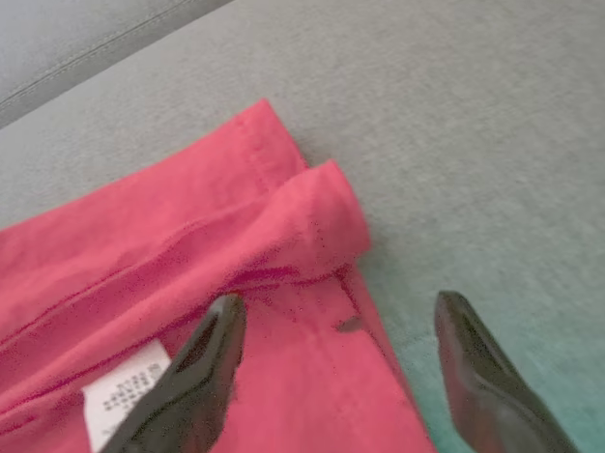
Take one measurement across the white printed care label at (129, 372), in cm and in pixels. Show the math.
Physical span ≈ 2.9 cm
Opposite edges: (87, 425), (156, 340)
Span in the image = √((156 − 87)² + (425 − 340)²) = 109 px
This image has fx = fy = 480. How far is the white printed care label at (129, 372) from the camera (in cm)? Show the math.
Depth = focal length × physical span ÷ span in the image = 480 × 2.9 ÷ 109 = 12.8 cm
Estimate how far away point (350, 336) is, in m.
0.135
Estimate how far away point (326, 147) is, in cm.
19.3
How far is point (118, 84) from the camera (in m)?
0.296
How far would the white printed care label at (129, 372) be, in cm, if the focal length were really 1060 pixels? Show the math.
Depth = focal length × physical span ÷ span in the image = 1060 × 2.9 ÷ 109 = 28.2 cm
